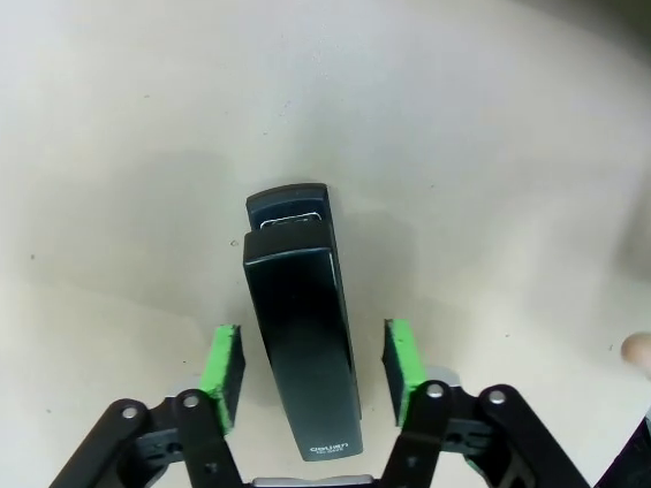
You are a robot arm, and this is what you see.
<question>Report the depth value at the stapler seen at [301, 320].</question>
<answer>Maybe 12.7 centimeters.</answer>
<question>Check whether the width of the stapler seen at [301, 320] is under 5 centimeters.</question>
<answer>yes</answer>
